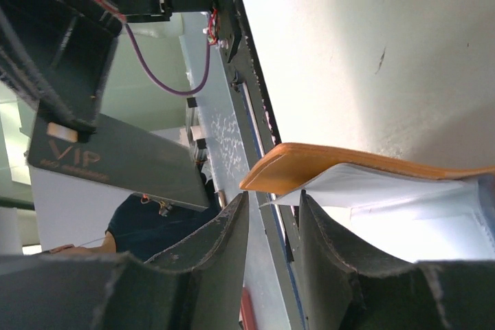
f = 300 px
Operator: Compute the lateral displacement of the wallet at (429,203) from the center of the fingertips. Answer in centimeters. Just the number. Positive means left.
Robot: -7.5
